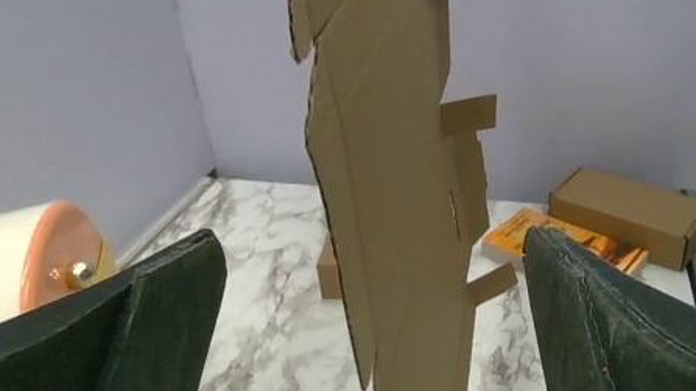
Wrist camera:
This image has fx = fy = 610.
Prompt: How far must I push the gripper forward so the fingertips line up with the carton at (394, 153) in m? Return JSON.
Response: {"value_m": 0.080}

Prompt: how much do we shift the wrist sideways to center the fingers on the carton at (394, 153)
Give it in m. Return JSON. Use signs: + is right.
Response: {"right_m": 0.005}

